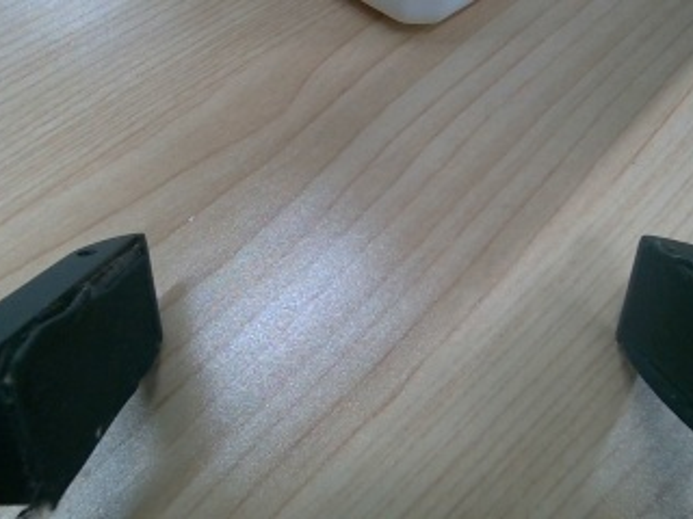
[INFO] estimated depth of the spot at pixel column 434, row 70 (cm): 12.4
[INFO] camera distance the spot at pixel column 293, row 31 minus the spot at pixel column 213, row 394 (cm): 3.7
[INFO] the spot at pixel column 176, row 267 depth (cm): 10.3
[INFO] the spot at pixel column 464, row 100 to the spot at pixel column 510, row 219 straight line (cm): 3.5
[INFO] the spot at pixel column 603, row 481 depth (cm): 8.6
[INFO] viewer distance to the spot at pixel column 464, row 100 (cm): 12.0
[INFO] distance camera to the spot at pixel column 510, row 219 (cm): 10.7
